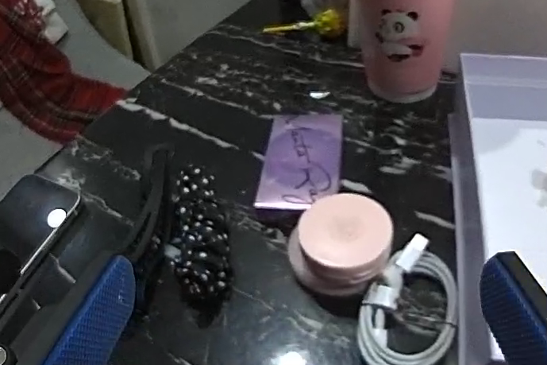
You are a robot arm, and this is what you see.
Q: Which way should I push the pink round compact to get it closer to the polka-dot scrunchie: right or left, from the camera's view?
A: left
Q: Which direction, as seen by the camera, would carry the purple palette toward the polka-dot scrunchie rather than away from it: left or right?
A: left
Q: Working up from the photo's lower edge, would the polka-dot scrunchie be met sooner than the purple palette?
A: yes
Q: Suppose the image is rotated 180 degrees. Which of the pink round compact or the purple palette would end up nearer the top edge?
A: the pink round compact
